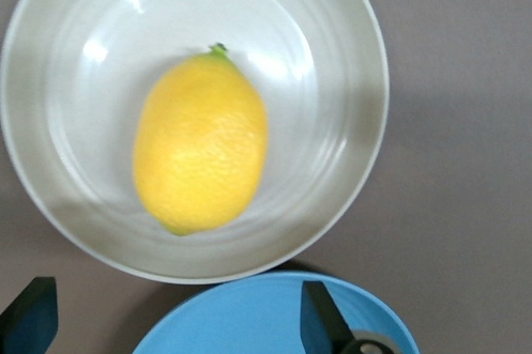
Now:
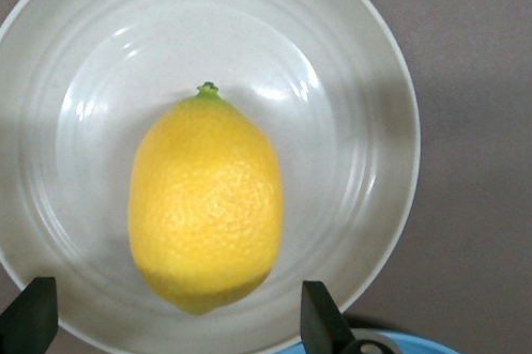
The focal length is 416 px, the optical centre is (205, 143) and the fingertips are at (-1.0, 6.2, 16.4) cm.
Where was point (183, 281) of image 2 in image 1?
[176, 202]
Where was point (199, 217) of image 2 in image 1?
[199, 152]
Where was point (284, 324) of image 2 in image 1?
[246, 259]
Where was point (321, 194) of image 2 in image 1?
[296, 156]
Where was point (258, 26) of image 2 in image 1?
[269, 2]
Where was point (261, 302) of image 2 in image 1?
[230, 237]
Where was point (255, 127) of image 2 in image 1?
[253, 88]
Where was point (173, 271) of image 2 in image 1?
[170, 192]
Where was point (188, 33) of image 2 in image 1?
out of view
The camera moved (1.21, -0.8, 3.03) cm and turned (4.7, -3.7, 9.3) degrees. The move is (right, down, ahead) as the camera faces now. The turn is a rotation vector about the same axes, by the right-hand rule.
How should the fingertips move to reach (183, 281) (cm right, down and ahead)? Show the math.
Match in image 1: (176, 202)
Lens distortion: small
Corrected for the turn = (176, 202) rotated by (-4.7, 3.7, -9.3) degrees = (215, 239)
Shift in y = 239 - 281 = -42 px
Pixels from centre = 239 - 143 = 96 px
Depth = (focal length * move down - pixels from centre * move ahead) / shift = (416 * (-0.8) - 96 * 3.03) / (-42) = (-332.8 - 290.88) / (-42) = -623.68 / (-42) = 14.8 cm
Right of the camera = (x - centre x) * depth / focal length = (183 - 205) * 14.8 / 416 = -0.8 cm
Down from the camera = (y - centre y) * depth / focal length = (281 - 143) * 14.8 / 416 = 4.9 cm
From the fingertips = (right, down, depth) - fingertips = (-0.8, 4.9, 14.8) - (-1.0, 6.2, 16.4) = (0.2, -1.3, -1.6) cm
Is that point where the fingertips would close? maybe
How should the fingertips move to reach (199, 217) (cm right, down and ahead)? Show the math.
Match in image 1: (199, 152)
Lens distortion: small
Corrected for the turn = (199, 152) rotated by (-4.7, 3.7, -9.3) degrees = (230, 185)
Shift in y = 185 - 217 = -32 px
Pixels from centre = 185 - 143 = 42 px
Depth = (focal length * move down - pixels from centre * move ahead) / shift = (416 * (-0.8) - 42 * 3.03) / (-32) = (-332.8 - 127.26) / (-32) = -460.06 / (-32) = 14.4 cm
Right of the camera = (x - centre x) * depth / focal length = (199 - 205) * 14.4 / 416 = -0.2 cm
Down from the camera = (y - centre y) * depth / focal length = (217 - 143) * 14.4 / 416 = 2.6 cm
From the fingertips = (right, down, depth) - fingertips = (-0.2, 2.6, 14.4) - (-1.0, 6.2, 16.4) = (0.8, -3.6, -2.0) cm
Is that point where the fingertips would close? no
